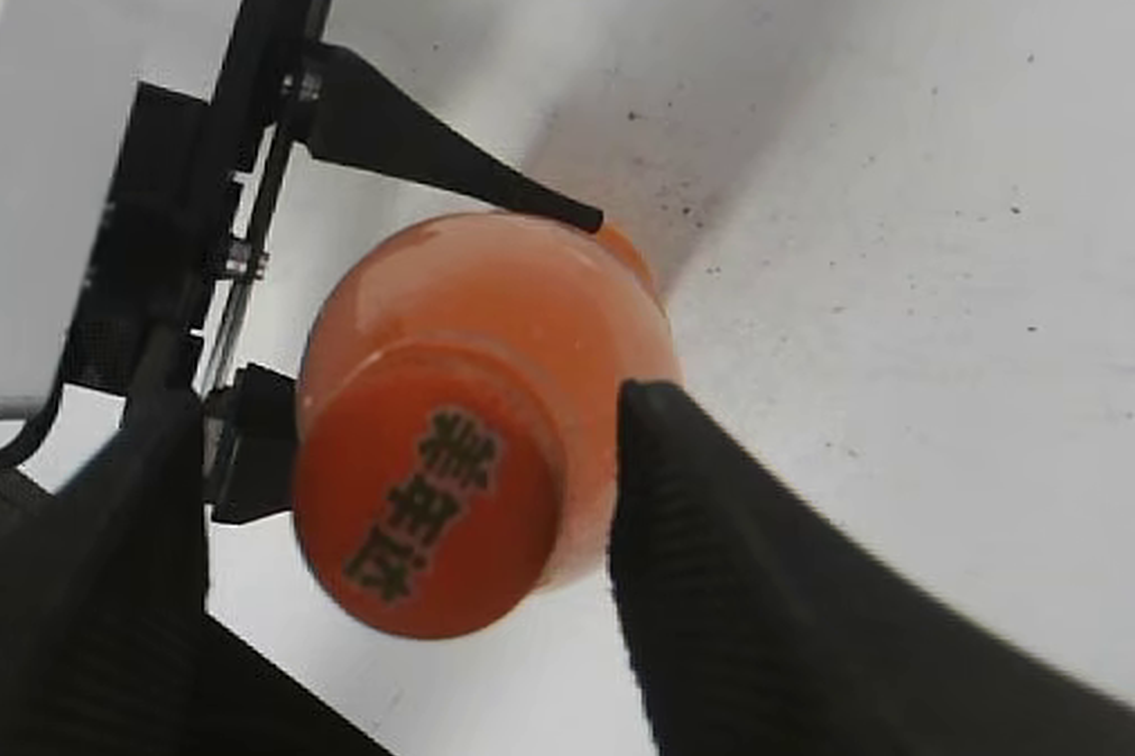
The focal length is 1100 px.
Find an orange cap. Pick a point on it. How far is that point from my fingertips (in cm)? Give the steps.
Where the fingertips would meet: at (411, 475), depth ≈ 12.1 cm
Orange cap: at (429, 463), depth ≈ 11.4 cm
Forward = object depth - fingertip depth = 11.4 - 12.1 = -0.7 cm
Right of the fingertips ≈ 0.2 cm
Down from the fingertips ≈ -0.3 cm
Total distance = sqrt(forward^2 + right^2 + down^2) = sqrt((-0.7)^2 + 0.2^2 + (-0.3)^2) = 0.8 cm
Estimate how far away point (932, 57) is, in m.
0.33
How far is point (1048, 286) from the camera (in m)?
0.33
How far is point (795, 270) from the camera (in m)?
0.34
